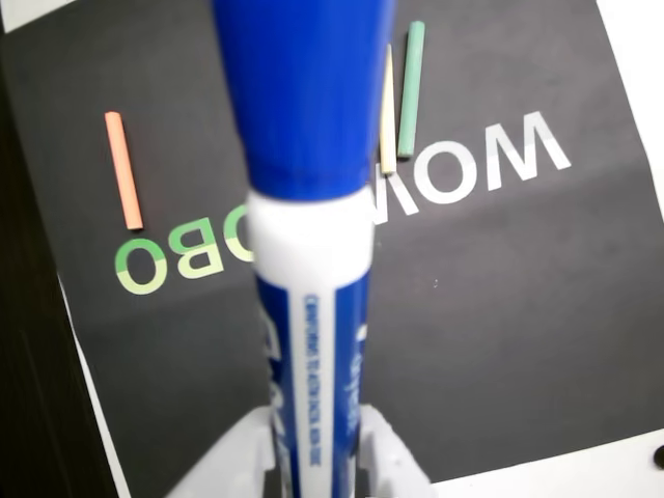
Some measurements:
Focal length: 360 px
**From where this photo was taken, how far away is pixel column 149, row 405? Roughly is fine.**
That's 26 cm.

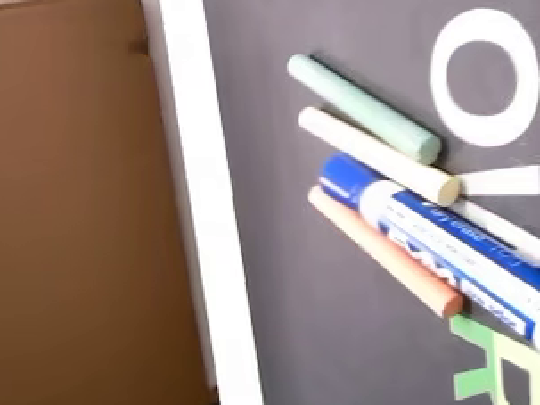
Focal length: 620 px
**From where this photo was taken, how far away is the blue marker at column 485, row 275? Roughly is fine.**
That's 17 cm.

